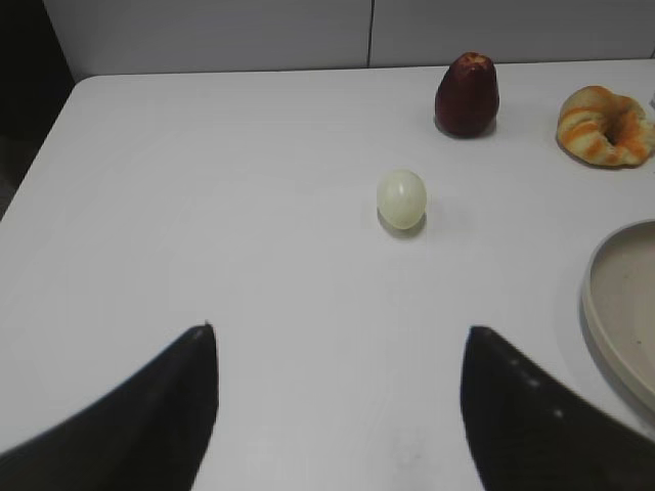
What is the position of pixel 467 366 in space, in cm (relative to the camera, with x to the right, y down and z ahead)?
(3.1, 3.1, 11.4)

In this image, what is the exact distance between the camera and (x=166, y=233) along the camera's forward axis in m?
0.475

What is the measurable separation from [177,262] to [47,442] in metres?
0.391

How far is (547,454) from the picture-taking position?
7.7cm

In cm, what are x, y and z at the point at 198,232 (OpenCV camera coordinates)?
(-12.2, 0.4, 47.5)

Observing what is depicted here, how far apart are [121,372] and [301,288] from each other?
5.93 inches

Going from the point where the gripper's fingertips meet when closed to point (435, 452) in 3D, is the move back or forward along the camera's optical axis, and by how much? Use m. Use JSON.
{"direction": "forward", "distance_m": 0.209}

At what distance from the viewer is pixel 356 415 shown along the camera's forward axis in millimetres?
349

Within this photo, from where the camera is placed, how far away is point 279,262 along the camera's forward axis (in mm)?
446

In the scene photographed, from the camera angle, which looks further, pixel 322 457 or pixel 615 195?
pixel 615 195

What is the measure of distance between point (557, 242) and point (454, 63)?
220 mm

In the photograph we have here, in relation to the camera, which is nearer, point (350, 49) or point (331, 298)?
point (331, 298)

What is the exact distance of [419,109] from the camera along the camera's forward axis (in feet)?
1.981

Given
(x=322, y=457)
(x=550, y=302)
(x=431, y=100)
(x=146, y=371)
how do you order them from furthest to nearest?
(x=431, y=100) → (x=550, y=302) → (x=322, y=457) → (x=146, y=371)

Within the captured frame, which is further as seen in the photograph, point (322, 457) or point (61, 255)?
point (61, 255)

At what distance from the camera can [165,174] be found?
1.755 feet

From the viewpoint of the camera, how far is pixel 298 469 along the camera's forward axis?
327mm

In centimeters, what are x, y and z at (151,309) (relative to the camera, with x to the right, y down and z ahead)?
(-14.5, 6.6, 41.6)

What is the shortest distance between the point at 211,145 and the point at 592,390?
0.433m

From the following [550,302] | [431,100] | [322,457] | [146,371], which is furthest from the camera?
[431,100]

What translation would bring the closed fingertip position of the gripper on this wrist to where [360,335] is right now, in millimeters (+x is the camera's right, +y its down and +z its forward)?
(24, 51, 272)

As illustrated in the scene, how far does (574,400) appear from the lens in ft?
0.279

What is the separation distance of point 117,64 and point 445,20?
43.7cm

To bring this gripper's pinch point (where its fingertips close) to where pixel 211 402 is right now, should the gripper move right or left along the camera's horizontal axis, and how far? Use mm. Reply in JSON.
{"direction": "left", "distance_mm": 28}

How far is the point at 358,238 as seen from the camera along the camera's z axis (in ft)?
1.519

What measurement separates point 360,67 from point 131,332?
0.475 metres

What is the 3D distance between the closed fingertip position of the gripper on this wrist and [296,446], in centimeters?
24.5
